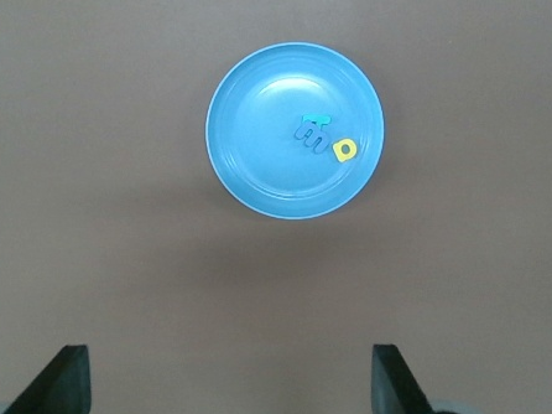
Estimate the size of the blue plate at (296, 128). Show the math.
Physical span ≈ 19.5 cm
Edges: (232, 193), (357, 68)
Apparent span = √((357 - 232)² + (193 - 68)²) = 177 px
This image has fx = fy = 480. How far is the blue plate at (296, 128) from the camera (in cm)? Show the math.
Depth = focal length × physical span / apparent span = 480 × 19.5 / 177 = 52.9 cm
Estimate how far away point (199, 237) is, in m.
0.579
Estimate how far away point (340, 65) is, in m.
0.521
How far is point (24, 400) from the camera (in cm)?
11.6
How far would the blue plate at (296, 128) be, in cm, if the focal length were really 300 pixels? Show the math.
Depth = focal length × physical span / apparent span = 300 × 19.5 / 177 = 33.1 cm
